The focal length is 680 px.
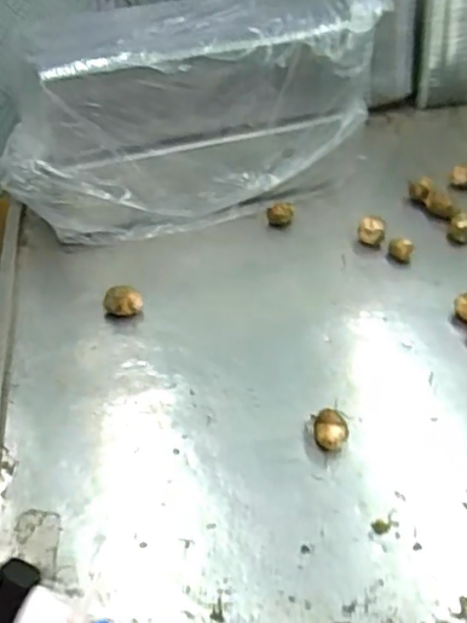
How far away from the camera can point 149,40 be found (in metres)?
0.829

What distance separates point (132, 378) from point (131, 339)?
6.3cm

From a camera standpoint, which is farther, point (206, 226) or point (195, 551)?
point (206, 226)

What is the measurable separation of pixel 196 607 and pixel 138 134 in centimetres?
55.8

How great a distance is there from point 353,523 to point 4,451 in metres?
0.357

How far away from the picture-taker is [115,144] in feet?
2.820

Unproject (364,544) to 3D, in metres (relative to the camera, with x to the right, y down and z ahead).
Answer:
(0.118, 0.216, 0.653)

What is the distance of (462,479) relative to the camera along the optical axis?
707 mm

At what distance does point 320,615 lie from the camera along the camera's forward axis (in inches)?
23.79

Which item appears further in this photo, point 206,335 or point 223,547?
point 206,335

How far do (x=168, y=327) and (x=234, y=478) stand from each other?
225mm

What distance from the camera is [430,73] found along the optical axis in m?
1.181

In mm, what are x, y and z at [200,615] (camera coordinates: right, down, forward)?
(-31, 262, 597)

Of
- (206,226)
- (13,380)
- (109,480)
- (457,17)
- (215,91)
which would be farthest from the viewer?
(457,17)

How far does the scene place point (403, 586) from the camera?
2.061 feet

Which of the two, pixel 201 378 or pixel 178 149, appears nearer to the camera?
pixel 201 378

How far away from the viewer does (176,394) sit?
767 mm

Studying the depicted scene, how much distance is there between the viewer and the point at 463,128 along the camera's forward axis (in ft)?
4.006

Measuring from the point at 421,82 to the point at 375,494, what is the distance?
2.560 feet

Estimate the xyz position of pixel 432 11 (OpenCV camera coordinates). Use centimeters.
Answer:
(31.4, -48.1, 110.0)

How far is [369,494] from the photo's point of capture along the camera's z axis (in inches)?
27.46

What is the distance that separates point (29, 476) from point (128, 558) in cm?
13.9

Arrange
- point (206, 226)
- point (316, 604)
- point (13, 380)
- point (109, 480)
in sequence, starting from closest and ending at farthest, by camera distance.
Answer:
point (316, 604) < point (109, 480) < point (13, 380) < point (206, 226)
